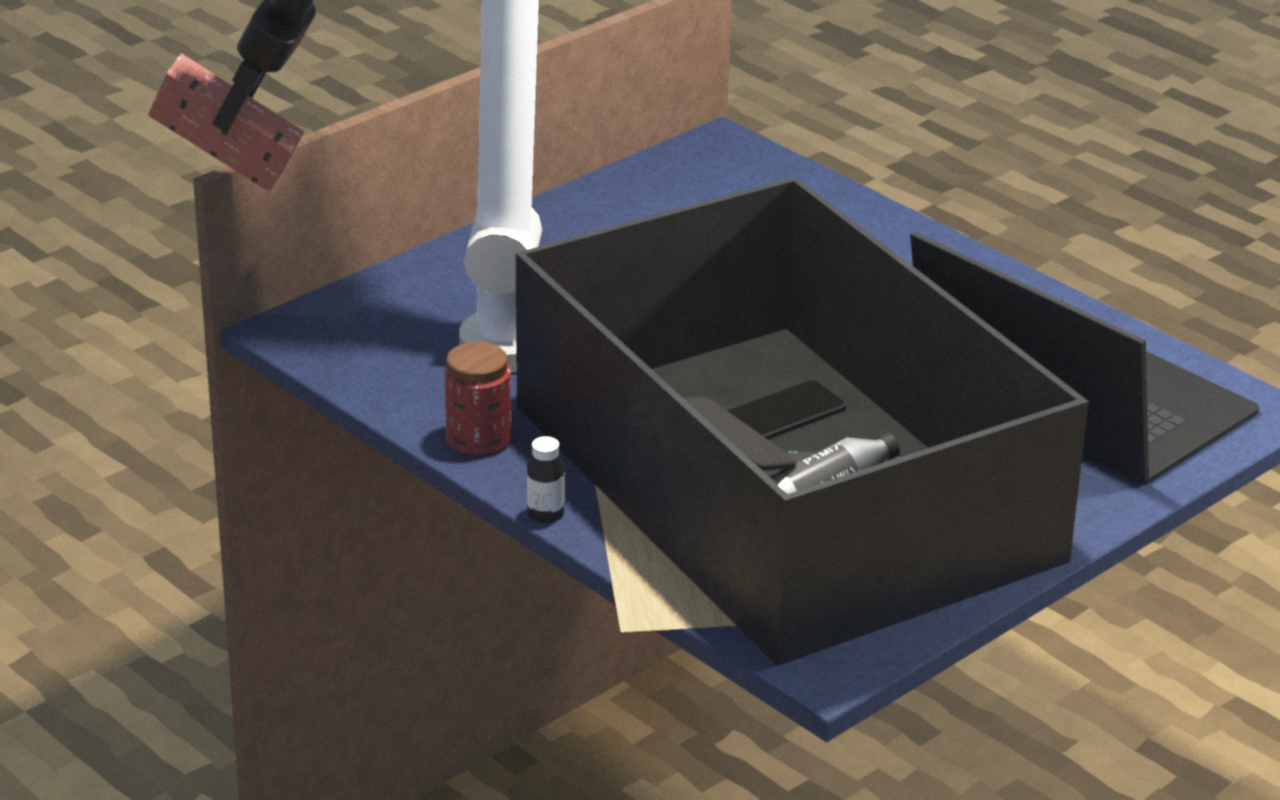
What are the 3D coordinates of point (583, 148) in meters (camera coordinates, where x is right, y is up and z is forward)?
(-0.079, 0.353, 4.195)

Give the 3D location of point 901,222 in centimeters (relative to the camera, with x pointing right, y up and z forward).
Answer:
(36.0, 24.4, 411.6)

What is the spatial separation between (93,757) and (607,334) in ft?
5.093

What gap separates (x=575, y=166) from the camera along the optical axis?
13.776 ft

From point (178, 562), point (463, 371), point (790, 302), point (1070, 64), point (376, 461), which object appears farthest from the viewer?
point (1070, 64)

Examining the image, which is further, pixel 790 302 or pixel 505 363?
pixel 790 302

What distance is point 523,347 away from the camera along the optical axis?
364.0 cm

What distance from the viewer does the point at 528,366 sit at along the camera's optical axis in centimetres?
364.2

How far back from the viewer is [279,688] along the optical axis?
4.213 meters

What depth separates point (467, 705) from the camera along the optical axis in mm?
4527

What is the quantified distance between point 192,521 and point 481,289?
154.7 centimetres

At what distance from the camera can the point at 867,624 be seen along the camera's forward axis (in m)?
3.315

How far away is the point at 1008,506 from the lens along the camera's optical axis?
3.342m

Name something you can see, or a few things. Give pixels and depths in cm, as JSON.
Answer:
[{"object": "bottle", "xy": [545, 482], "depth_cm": 346.3}, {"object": "phone", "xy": [743, 436], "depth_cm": 344.7}]

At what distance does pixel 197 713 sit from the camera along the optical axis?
4698 mm

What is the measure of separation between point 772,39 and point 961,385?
334.2 cm

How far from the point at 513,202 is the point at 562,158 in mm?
520

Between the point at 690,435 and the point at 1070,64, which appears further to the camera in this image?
the point at 1070,64
